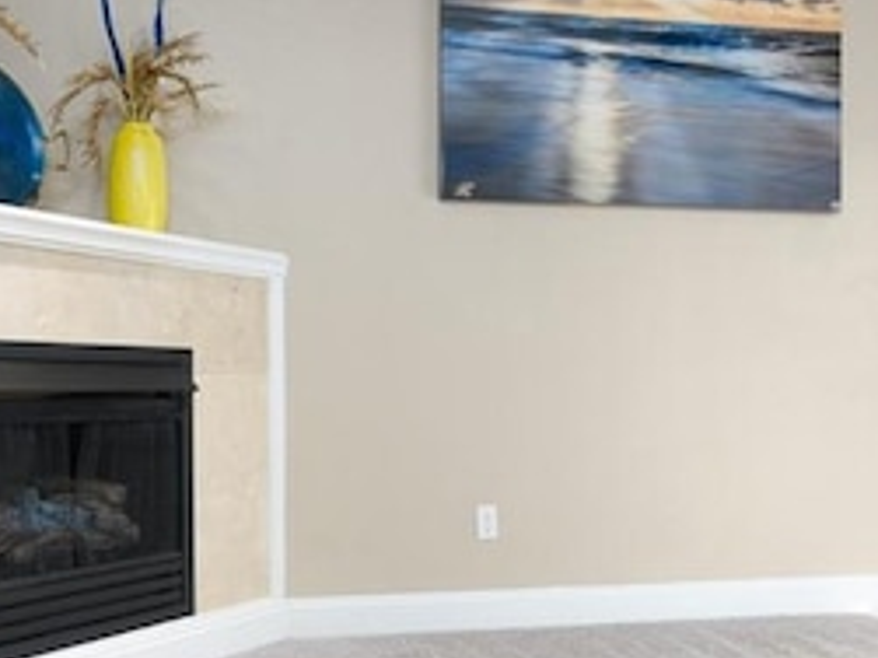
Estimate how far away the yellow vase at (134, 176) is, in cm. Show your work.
Edge pixels: (138, 120), (138, 230)
Real size ≈ 31.5 cm
Size in pixels = 230 - 120 = 110 px
Focal length ≈ 1070 px
Distance from the camera = focal length * real size / size in pixels = 1070 * 31.5 / 110 = 306.4 cm
